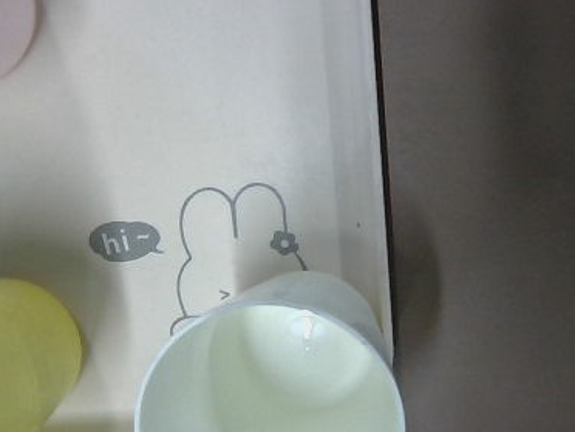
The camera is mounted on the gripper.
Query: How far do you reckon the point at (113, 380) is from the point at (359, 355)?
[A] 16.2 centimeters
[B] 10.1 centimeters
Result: B
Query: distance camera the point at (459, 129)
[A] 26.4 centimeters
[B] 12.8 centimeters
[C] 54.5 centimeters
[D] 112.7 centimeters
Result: A
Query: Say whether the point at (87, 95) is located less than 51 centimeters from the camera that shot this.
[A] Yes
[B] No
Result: A
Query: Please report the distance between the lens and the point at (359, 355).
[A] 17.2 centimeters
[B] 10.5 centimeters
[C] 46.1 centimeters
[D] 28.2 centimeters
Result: D
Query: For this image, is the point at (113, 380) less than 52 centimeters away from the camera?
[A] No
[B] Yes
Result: B
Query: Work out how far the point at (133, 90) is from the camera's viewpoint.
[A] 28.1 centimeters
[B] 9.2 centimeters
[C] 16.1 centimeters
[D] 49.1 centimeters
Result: A
